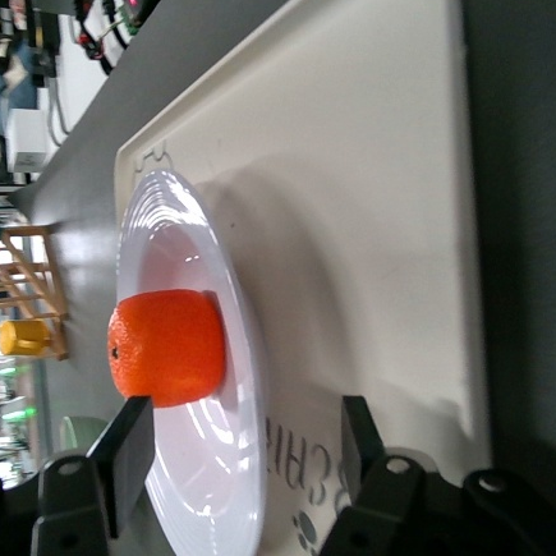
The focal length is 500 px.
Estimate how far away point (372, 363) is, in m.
0.172
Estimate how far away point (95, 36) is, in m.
0.551
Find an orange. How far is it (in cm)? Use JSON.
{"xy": [169, 348], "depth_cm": 25.9}
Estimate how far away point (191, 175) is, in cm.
31.2
